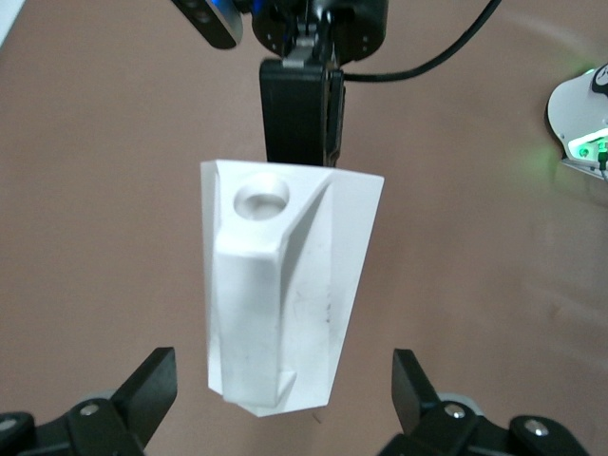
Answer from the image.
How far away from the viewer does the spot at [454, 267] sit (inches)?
around 25.1in

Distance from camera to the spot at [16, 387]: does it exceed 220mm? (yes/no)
yes

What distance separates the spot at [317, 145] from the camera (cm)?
around 24.0cm

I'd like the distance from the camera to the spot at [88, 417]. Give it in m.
around 0.100m

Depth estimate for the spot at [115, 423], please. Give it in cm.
around 9.7cm

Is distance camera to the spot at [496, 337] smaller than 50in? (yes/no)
yes

